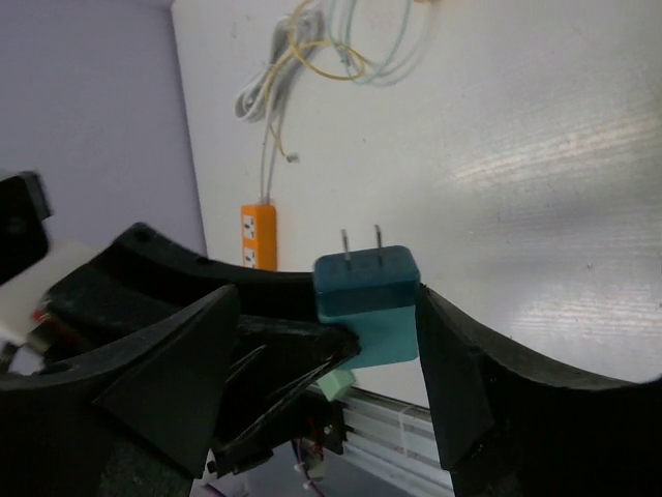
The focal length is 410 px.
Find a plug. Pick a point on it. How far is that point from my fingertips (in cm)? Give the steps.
Where the fingertips would meet: pixel (324, 296), depth ≈ 14.9 cm
Plug: pixel (366, 289), depth ≈ 15.0 cm
Ahead = object depth − fingertip depth = 15.0 − 14.9 = 0.1 cm
Right of the fingertips ≈ 1.5 cm
Down from the fingertips ≈ -0.3 cm
Total distance = √(ahead² + right² + down²) = √(0.1² + 1.5² + (-0.3)²) = 1.5 cm
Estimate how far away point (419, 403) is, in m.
0.416
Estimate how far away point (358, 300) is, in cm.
15.0
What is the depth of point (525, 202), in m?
0.303
